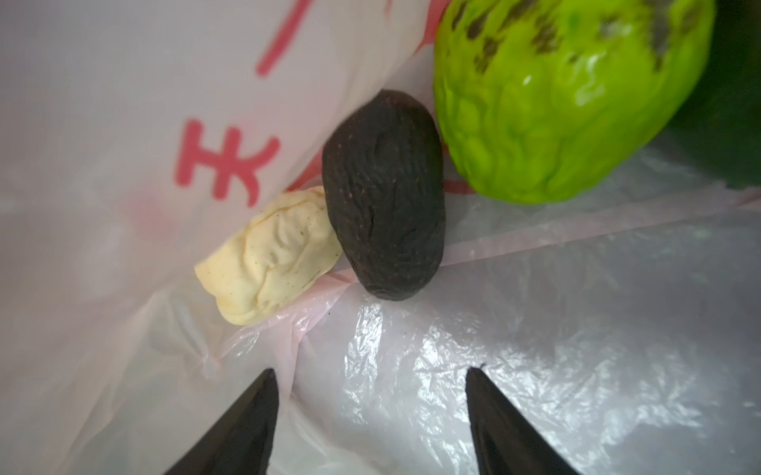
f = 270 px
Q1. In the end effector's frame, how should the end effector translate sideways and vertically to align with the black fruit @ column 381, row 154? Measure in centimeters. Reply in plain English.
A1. The in-plane displacement from the gripper axis to the black fruit @ column 381, row 154 amounts to 0.5 cm to the right and 6.7 cm up.

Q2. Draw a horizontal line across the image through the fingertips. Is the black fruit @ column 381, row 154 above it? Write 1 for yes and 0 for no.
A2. 1.

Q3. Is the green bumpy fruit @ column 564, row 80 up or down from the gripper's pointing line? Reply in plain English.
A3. To aim directly at the green bumpy fruit @ column 564, row 80, the end effector must shift, in its own frame, up.

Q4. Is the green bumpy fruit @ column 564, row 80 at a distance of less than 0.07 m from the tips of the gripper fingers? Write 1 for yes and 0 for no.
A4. 0

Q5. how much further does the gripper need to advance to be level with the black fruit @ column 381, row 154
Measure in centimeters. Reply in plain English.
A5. For the fingertips to be even with the black fruit @ column 381, row 154, the arm must advance 3.5 cm.

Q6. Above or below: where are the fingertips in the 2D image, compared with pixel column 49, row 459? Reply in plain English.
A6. The fingertips appear above pixel column 49, row 459 in the 2D image.

